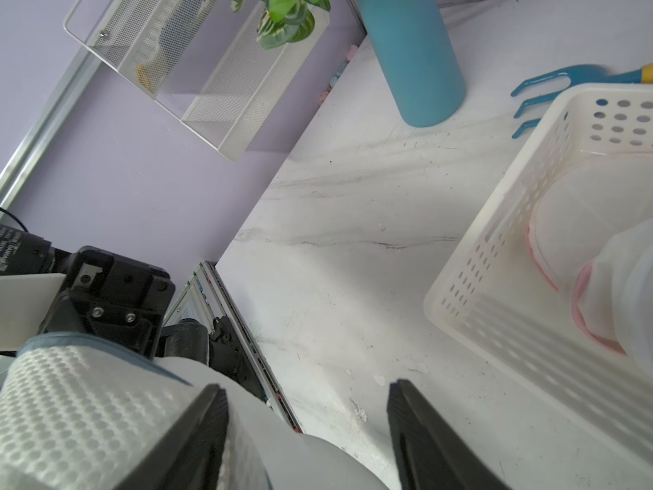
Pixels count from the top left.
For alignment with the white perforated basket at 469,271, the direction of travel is right.
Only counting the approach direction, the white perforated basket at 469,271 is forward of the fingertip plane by 177 mm.
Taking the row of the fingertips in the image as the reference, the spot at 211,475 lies below it.
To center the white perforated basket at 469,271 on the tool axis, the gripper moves 167 mm to the right and 65 mm down.
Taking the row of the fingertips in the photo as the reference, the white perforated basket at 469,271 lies above it.
